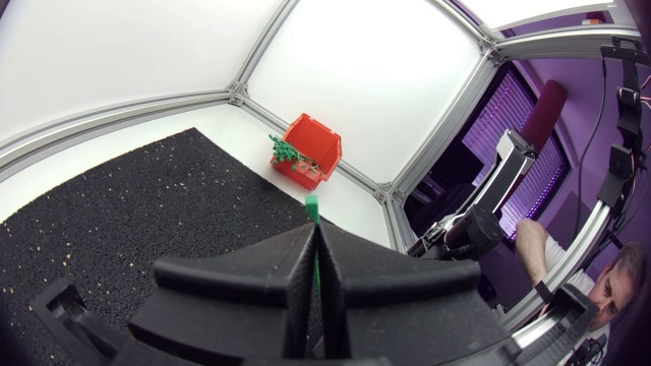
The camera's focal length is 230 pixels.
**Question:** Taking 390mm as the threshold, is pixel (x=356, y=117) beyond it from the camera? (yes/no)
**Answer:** Yes

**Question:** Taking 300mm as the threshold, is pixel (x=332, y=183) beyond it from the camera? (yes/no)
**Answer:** Yes

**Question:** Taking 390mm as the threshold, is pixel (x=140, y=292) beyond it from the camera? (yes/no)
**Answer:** No

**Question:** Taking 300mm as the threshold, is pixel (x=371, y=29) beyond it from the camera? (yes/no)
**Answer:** Yes

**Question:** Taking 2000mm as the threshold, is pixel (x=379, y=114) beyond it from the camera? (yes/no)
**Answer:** No

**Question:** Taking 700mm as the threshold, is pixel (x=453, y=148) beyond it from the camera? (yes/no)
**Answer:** Yes

